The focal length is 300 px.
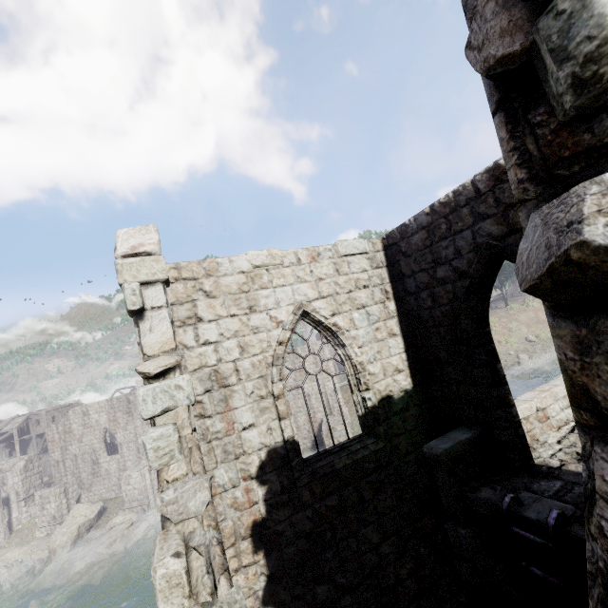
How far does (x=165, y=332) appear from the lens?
3.80m

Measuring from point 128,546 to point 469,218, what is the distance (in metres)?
31.7

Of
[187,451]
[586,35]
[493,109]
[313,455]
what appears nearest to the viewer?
[586,35]

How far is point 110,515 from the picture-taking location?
28000 mm

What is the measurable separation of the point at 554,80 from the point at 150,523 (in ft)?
108

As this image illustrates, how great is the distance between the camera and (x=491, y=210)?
5.11 meters

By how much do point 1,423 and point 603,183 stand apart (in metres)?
63.4

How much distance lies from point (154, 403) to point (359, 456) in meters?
4.37

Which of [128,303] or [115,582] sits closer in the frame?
[128,303]

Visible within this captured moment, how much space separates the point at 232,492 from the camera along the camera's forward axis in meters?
5.18

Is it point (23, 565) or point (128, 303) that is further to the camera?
point (23, 565)

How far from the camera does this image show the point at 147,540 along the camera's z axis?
23.6 metres

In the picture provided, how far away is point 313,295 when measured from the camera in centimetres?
661

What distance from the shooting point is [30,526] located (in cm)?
2931

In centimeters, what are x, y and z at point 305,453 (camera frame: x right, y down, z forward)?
(13, 1397, 2839)

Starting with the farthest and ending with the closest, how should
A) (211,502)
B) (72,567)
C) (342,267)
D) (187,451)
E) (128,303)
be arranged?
1. (72,567)
2. (342,267)
3. (128,303)
4. (187,451)
5. (211,502)

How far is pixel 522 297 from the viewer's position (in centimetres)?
4834

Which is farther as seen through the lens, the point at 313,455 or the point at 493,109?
the point at 313,455

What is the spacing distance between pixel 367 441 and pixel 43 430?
54653 mm

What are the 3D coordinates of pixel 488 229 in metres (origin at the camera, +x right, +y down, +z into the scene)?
(3.17, -1.28, 5.21)

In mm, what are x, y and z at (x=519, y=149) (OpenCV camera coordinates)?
(835, -599, 1180)

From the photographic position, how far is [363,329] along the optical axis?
690 cm

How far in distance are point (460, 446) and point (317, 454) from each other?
8.77 ft
